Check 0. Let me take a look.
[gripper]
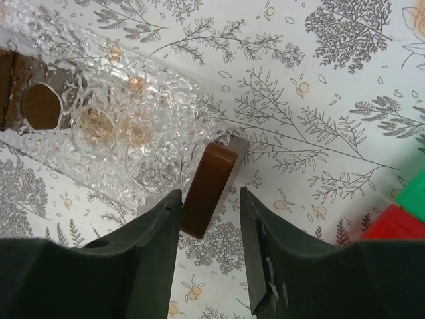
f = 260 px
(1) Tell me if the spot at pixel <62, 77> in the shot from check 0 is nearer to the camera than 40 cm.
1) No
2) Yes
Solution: 2)
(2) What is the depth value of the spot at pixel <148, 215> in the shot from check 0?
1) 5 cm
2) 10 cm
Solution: 2)
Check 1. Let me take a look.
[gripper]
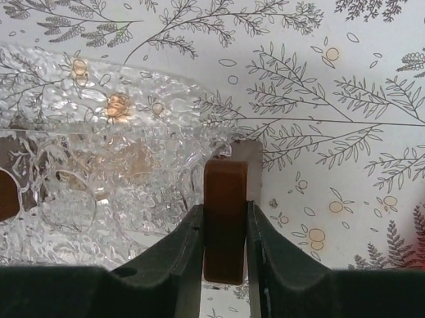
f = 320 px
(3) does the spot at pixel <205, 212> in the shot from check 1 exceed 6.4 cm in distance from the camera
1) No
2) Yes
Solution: 2)
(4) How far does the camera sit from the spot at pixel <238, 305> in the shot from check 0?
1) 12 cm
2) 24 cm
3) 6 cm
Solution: 2)
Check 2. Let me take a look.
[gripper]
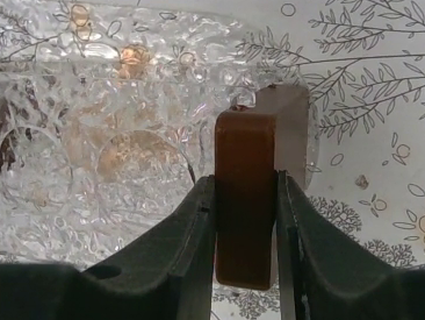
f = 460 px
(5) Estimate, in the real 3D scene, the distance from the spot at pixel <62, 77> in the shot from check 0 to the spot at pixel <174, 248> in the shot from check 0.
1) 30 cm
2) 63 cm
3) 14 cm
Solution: 3)
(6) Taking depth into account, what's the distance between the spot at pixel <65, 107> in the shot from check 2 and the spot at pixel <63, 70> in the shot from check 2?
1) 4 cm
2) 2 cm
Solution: 2)
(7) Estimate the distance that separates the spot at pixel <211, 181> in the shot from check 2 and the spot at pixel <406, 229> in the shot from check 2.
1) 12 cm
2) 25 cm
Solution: 1)
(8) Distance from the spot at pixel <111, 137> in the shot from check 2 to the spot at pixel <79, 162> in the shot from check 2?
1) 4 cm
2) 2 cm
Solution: 2)
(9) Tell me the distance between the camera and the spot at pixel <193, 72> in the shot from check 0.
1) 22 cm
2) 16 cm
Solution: 1)
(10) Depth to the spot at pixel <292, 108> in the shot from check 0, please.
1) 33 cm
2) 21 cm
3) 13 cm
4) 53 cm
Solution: 2)
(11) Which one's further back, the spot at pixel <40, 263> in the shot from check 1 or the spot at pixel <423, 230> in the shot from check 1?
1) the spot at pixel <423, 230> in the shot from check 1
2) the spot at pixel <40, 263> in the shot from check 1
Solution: 2)
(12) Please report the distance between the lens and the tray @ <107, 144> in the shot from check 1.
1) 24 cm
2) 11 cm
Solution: 1)
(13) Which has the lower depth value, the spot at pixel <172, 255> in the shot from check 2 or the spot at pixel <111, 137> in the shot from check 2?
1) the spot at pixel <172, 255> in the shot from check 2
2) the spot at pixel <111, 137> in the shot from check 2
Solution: 1)
